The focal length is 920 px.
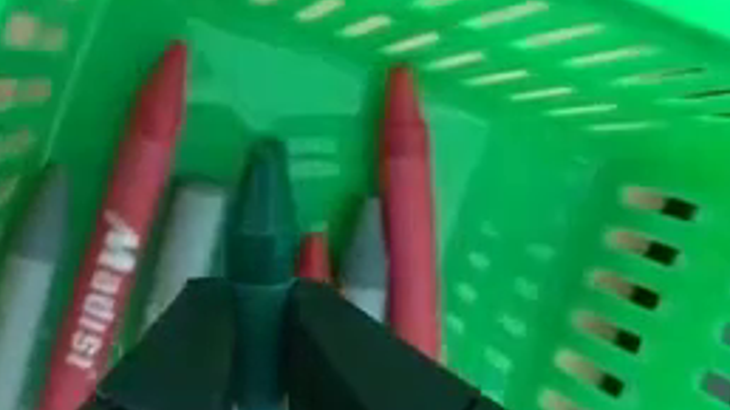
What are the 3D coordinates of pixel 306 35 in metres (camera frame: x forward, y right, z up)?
(0.139, -0.009, 0.026)

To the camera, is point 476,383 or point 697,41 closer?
point 697,41

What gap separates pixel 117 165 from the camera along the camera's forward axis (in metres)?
0.13

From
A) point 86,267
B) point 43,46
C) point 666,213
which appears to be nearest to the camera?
point 43,46

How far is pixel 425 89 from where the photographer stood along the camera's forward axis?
5.89 inches

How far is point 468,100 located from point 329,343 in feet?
0.23

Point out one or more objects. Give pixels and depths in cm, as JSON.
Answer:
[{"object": "dull grey-green crayon", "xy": [258, 244], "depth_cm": 10.3}]

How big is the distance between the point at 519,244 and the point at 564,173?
0.55 inches

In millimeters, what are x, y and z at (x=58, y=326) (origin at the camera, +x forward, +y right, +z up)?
(135, -47, -19)

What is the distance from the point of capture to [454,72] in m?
0.14

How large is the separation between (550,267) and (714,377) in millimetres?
31

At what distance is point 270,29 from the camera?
139 millimetres

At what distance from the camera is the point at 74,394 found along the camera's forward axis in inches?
5.21

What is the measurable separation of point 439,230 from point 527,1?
55mm

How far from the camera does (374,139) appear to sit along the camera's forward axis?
0.15 metres

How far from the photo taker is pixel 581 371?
156 mm

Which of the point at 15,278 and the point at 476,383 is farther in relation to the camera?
the point at 476,383

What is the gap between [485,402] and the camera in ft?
0.26
